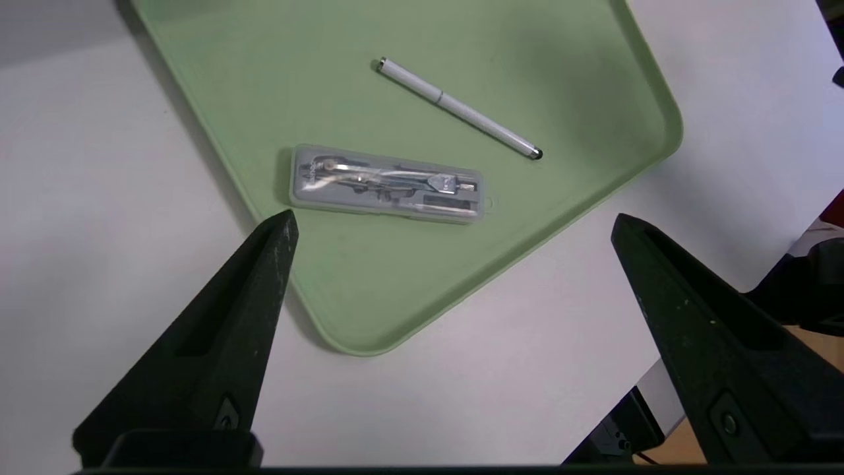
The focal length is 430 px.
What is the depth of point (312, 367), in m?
0.24
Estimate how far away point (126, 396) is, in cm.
6.7
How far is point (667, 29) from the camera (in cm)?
42.7
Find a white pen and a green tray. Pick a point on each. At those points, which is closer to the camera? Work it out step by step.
White pen: pixel (391, 70), depth: about 28.2 cm
Green tray: pixel (546, 61), depth: about 35.0 cm
Comparison: 28.2 < 35.0
Answer: white pen
